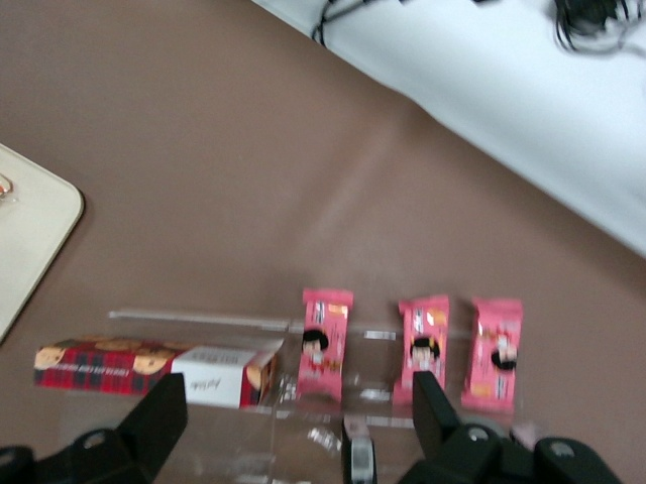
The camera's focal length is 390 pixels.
Operator: How far away from the viewer does the pink packets at 325,344 sit?
Robot: 43.5 cm
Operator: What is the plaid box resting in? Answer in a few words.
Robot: A clear plastic tray
Operator: Would you say the spot at pixel 297,201 sits under 30 cm away from the camera?
Robot: no
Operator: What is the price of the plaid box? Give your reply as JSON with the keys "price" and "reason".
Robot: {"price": null, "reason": "I can't tell the price from the photo"}
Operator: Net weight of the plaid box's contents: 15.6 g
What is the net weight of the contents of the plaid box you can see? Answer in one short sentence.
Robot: The contents of the plaid box have a net weight of 15.6 g.
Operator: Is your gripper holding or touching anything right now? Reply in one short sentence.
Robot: No, nothing appears to be held between the black gripper fingers.
